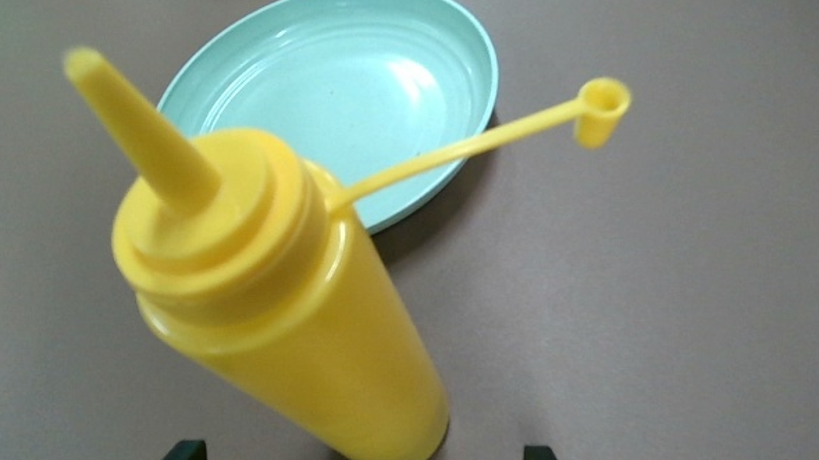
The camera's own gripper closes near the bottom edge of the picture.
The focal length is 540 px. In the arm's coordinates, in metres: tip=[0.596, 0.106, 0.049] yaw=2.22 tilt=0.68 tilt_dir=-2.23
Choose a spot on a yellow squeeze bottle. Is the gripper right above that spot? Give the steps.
Yellow squeeze bottle: at (245, 255)
Where the gripper would land: (370, 456)
Offset right in the picture ≈ 0.004 m
Offset up in the picture ≈ 0.014 m
Picture right, in the arm's axes = (cos(yaw), sin(yaw)) = (cos(2.22), sin(2.22)) = (-0.605, 0.797)
Picture up, in the arm's axes = (-sin(yaw), cos(yaw)) = (-0.797, -0.605)
Move = offset right * picture right + offset up * picture up = 0.004 * (-0.605, 0.797) + 0.014 * (-0.797, -0.605) = (-0.014, -0.005) m
Target = tip + move = (0.596, 0.106) + (-0.014, -0.005) = (0.582, 0.101) m
Distance to move = sqrt((-0.014)^2 + (-0.005)^2) = 0.015 m
Lined up (within 0.02 m)? 0.015 < 0.02, so yes
